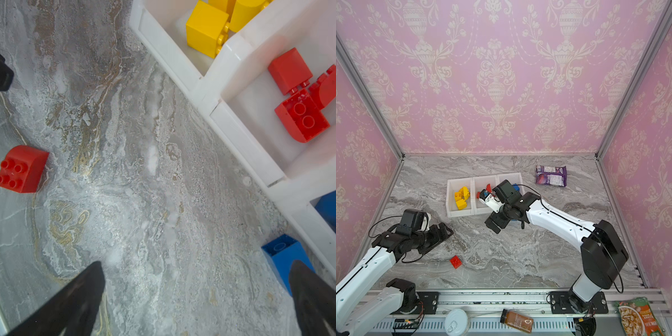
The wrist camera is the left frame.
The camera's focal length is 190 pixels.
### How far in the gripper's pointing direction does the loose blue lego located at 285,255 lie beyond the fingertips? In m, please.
around 0.062 m

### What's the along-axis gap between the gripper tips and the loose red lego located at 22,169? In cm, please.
around 12.2 cm

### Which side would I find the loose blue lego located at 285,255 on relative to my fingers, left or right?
right

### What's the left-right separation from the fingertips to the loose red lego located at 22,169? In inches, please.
left by 7.3 in

